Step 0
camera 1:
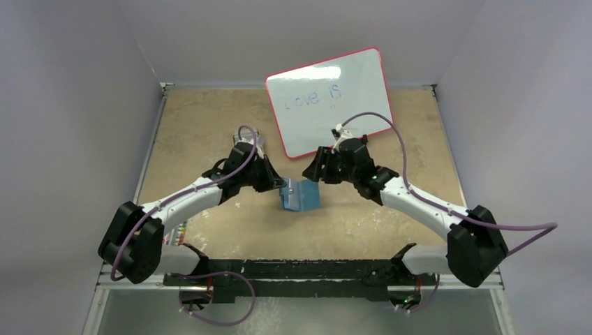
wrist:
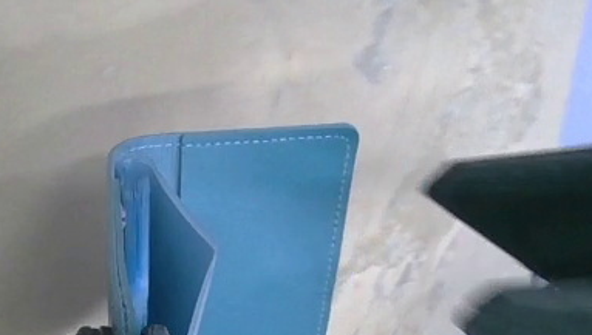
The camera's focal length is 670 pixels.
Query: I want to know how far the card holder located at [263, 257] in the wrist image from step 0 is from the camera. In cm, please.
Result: Its depth is about 22.1cm.
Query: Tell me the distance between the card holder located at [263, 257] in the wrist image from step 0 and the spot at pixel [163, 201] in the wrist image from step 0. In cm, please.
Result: 5.1cm or so.
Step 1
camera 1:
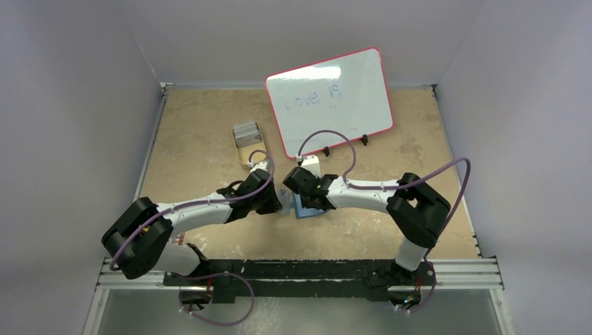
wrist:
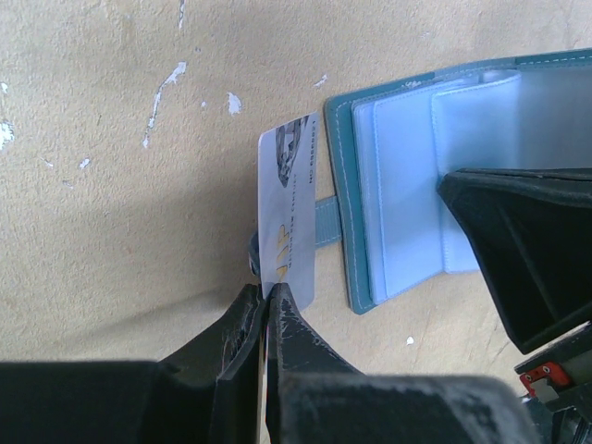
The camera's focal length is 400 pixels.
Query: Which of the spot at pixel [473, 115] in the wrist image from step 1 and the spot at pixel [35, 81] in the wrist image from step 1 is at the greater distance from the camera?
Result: My answer is the spot at pixel [473, 115] in the wrist image from step 1.
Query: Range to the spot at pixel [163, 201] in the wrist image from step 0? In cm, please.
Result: Maybe 18.2cm.
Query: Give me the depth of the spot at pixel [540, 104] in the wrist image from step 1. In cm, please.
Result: I'd estimate 17.9cm.
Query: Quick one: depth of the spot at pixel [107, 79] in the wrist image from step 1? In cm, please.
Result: Maybe 12.0cm.
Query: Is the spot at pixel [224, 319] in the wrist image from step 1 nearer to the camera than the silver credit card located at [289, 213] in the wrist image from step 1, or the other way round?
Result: The spot at pixel [224, 319] in the wrist image from step 1 sits closer.
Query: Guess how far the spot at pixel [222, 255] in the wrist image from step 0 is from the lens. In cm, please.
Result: The depth is 21.5cm.
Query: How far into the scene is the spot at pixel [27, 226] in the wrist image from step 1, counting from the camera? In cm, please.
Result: Its depth is about 12.1cm.
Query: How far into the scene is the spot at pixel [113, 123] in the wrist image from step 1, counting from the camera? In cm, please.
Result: The depth is 12.4cm.
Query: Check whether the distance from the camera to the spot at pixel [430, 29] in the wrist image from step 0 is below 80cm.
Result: yes
